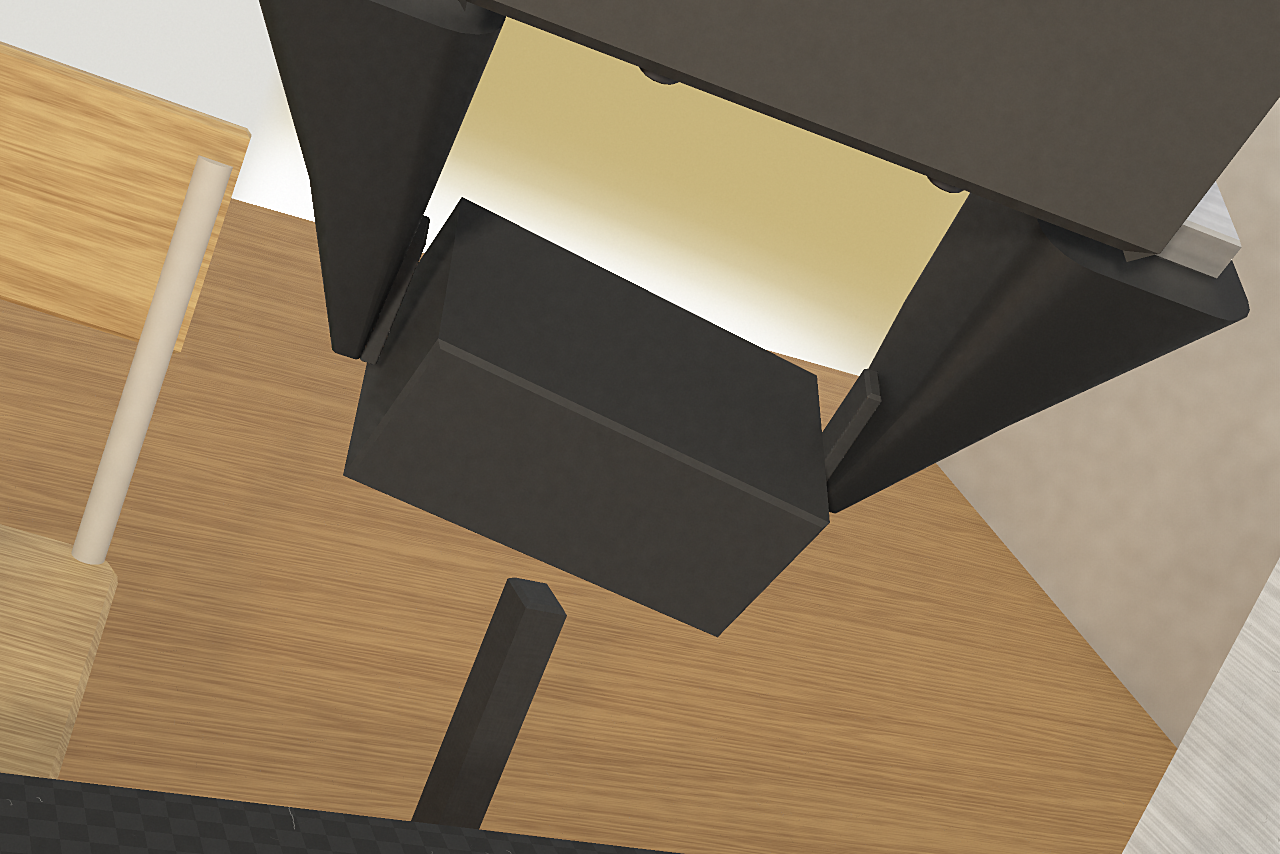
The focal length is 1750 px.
What depth would a depth sensor at the camera report for the block at pixel <591, 424>?
A. 0.429 m B. 0.219 m
B
What depth would a depth sensor at the camera report for the spot at pixel <108, 118>?
A. 2.519 m B. 1.364 m
B
What depth would a depth sensor at the camera report for the spot at pixel <245, 130>?
A. 6.445 m B. 1.388 m C. 2.316 m D. 3.863 m
B
